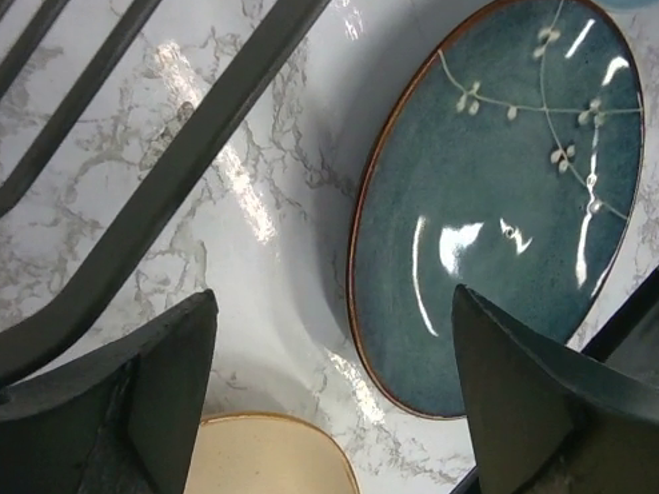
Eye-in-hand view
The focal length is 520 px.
How far do the arm's fingertips sit from the tan plate located at column 271, row 483? Tell me briefly.
=> approx 12.8 cm
Along the approach axis only, how far from the fingertips to the teal plate located at column 499, row 183? Tell me briefly.
=> 10.8 cm ahead.
am i left of the teal plate located at column 499, row 183
Yes or no?
=> Yes
